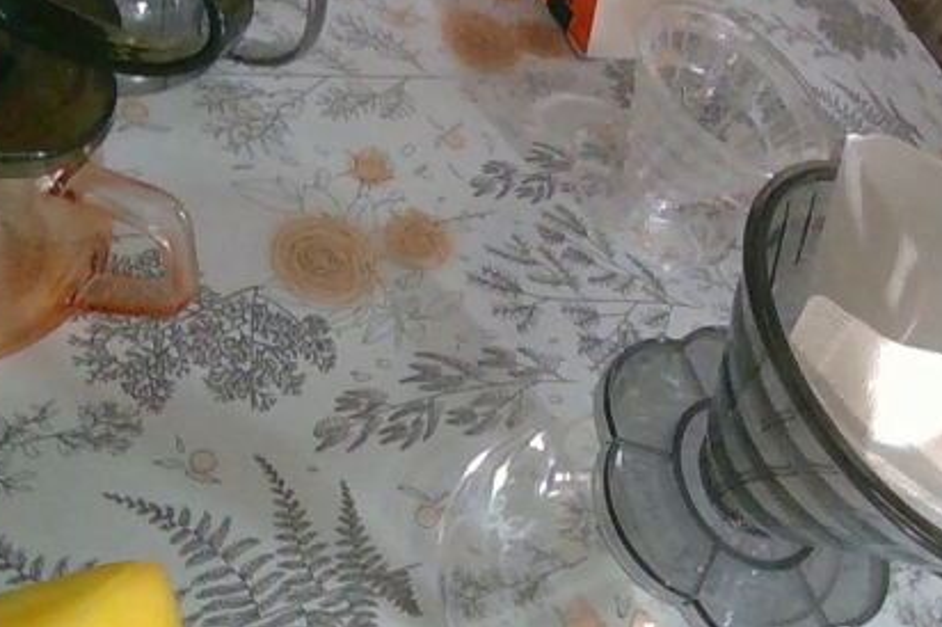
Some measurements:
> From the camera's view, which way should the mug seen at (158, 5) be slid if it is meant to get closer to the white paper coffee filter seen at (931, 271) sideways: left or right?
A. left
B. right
B.
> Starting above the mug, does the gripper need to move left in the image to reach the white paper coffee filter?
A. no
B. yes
A.
